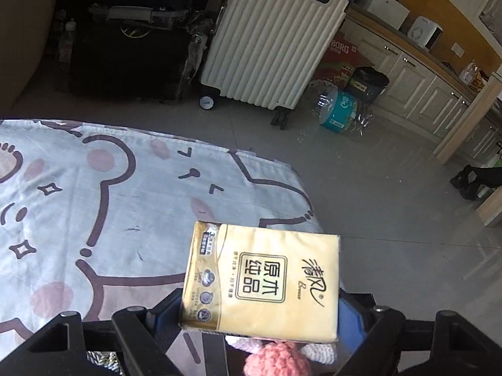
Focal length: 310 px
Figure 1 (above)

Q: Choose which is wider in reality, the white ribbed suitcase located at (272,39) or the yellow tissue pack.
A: white ribbed suitcase
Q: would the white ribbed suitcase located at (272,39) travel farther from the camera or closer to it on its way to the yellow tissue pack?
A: closer
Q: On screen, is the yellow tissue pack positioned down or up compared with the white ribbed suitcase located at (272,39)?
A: down
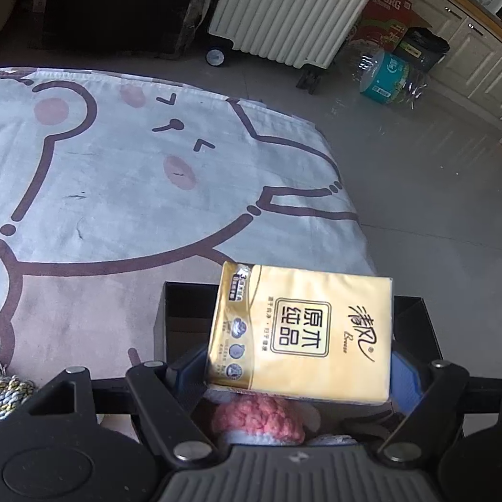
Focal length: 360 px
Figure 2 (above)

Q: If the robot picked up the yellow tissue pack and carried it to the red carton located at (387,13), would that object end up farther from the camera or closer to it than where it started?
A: farther
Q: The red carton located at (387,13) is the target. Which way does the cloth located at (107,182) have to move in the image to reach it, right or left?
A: right
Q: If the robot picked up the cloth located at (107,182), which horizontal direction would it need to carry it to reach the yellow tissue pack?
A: right
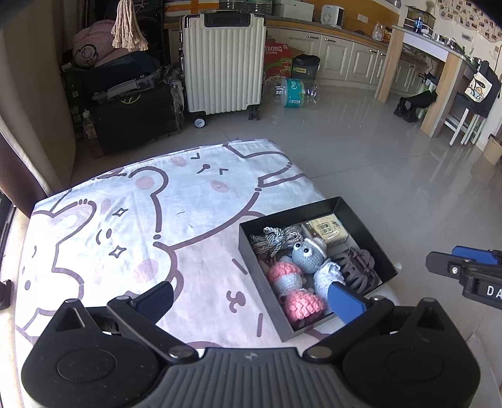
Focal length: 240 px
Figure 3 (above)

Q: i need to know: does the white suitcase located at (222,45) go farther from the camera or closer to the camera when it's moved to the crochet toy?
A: closer
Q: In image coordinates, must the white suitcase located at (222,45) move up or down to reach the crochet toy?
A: down
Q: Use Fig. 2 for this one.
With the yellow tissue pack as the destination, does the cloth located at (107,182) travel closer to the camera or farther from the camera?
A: closer
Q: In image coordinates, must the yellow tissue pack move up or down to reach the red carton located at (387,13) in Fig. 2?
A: up
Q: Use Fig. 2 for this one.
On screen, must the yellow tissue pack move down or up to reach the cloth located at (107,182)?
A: up
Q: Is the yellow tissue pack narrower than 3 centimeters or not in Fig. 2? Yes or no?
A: No.
